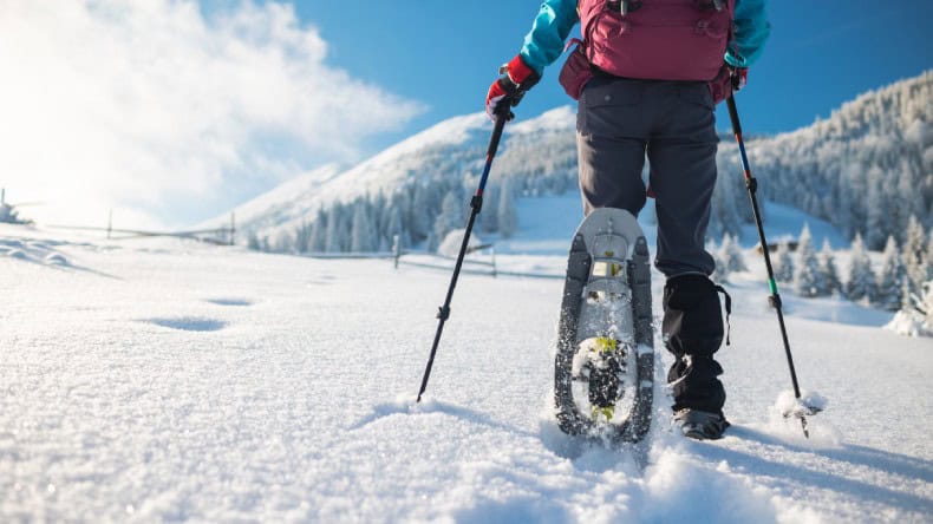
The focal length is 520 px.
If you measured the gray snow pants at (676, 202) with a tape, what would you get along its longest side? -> 3.1 feet
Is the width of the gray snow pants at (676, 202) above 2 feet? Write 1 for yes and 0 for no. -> 0
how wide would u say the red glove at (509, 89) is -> 0.3 feet
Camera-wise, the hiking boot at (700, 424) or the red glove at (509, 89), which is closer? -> the hiking boot
